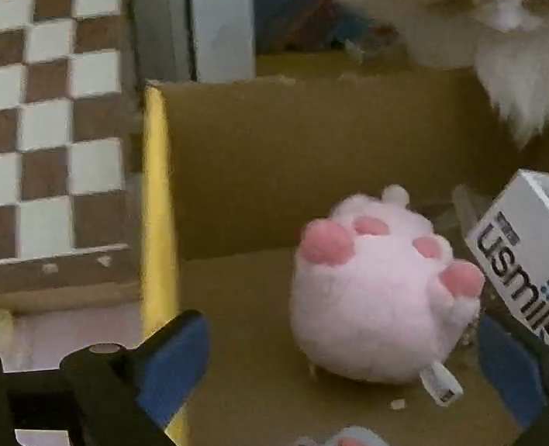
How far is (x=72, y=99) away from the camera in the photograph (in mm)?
319

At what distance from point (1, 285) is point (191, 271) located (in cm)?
11.2

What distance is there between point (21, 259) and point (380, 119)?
8.16 inches

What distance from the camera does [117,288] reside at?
0.947 ft

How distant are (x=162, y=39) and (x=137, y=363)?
0.387 meters

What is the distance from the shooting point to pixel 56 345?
298mm

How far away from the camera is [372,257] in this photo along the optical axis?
0.806 feet

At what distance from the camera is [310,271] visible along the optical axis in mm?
242

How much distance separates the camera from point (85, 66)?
327 millimetres

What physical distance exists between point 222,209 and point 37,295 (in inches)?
4.48

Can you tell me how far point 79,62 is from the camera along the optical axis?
0.328 m

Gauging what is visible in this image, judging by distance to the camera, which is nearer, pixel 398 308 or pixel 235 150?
pixel 398 308

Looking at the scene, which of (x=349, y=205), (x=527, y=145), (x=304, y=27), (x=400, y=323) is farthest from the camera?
(x=304, y=27)

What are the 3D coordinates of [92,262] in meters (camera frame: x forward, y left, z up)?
(0.286, 0.093, -0.021)

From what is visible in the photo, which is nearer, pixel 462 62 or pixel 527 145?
pixel 462 62

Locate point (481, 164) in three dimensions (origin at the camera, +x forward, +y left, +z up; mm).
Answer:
(339, -127, 36)

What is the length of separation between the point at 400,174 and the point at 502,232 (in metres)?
0.077

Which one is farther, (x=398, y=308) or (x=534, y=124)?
(x=534, y=124)

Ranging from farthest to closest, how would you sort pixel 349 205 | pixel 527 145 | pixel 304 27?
pixel 304 27, pixel 527 145, pixel 349 205

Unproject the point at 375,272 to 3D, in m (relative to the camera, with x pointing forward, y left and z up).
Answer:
(0.242, -0.043, -0.021)

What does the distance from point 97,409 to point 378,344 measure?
0.174m

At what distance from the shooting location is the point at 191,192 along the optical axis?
12.39 inches

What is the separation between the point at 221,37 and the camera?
1.215ft
